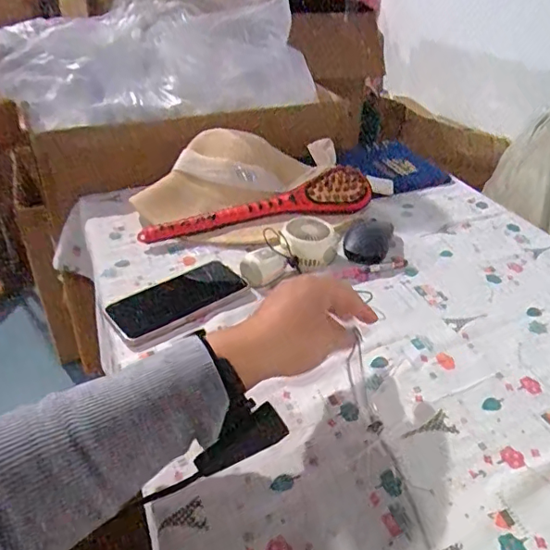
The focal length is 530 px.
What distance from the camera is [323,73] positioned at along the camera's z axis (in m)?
1.40

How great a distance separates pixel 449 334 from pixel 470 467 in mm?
174

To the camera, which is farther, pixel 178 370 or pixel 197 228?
pixel 197 228

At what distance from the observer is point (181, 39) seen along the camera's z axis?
34.49 inches

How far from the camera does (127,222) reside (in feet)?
2.56

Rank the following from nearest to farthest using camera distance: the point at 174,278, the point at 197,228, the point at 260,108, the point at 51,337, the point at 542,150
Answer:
the point at 174,278 → the point at 197,228 → the point at 260,108 → the point at 542,150 → the point at 51,337

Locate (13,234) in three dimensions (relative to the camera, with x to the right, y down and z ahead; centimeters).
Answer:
(-90.6, -14.0, 182.8)

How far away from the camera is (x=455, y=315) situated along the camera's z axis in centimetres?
60.3

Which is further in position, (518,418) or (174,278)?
(174,278)

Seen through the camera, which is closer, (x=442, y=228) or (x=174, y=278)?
(x=174, y=278)

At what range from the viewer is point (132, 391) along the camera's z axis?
1.174ft

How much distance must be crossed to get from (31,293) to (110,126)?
1373mm

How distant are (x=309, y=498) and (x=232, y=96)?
0.78 meters

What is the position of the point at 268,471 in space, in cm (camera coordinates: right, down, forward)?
(-0.5, 16.1, 43.1)

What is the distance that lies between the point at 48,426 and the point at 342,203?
0.55m

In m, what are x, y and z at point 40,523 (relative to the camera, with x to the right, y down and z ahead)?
(-0.142, 0.150, 0.319)

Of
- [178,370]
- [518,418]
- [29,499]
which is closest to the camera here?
[29,499]

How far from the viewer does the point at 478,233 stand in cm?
75.8

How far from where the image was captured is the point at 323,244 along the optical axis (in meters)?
0.66

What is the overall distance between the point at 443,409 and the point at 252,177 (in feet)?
1.50

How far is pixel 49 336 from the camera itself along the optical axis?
2.05m

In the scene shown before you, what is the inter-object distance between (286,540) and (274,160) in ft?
2.03

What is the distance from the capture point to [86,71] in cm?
87.0
